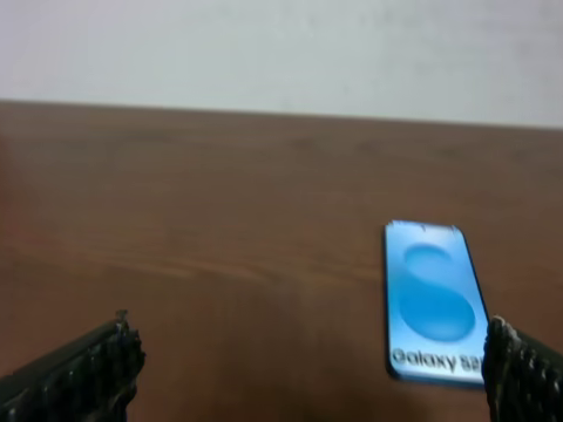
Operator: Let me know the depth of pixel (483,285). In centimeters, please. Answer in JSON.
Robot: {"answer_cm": 30.1}
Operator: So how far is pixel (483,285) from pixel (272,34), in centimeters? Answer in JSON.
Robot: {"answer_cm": 42.2}
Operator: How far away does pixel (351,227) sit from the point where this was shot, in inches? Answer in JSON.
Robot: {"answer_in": 14.5}
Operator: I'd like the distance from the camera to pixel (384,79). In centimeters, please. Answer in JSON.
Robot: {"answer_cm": 54.5}
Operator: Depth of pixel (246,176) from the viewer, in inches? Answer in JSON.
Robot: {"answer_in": 17.7}
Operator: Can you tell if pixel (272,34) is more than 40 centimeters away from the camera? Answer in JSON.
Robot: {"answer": true}
